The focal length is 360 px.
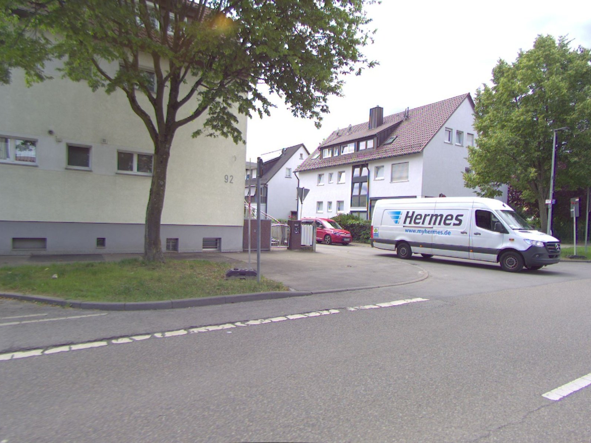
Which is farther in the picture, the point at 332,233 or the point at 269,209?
the point at 269,209

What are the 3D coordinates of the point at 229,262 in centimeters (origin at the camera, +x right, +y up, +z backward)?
(-199, -118, -1083)

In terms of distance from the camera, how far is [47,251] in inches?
432

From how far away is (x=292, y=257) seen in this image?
1319cm

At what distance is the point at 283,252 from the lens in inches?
570

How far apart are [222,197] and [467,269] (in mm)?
9158

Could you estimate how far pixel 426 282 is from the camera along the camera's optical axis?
954 cm

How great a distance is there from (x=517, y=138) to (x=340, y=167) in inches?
677

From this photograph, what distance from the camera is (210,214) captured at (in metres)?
14.0

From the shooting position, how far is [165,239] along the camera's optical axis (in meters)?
13.3

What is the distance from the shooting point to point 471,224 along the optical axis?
45.8 feet

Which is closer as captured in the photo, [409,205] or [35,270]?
[35,270]

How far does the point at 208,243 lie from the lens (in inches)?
647

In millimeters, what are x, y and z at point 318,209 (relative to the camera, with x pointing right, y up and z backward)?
(2320, 1193, -37946)

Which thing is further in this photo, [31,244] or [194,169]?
[194,169]

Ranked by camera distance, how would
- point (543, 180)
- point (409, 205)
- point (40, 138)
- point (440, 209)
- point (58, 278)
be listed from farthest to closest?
1. point (543, 180)
2. point (409, 205)
3. point (440, 209)
4. point (40, 138)
5. point (58, 278)

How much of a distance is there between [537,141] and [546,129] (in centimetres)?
354

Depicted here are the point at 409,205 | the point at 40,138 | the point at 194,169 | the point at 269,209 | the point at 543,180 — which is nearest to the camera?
the point at 40,138

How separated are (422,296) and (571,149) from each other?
55.8 feet

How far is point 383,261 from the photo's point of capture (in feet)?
43.8

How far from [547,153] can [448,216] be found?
1048 centimetres

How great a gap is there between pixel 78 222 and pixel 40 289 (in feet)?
17.9

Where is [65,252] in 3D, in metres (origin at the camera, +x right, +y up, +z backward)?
(-7.33, -0.94, -11.16)
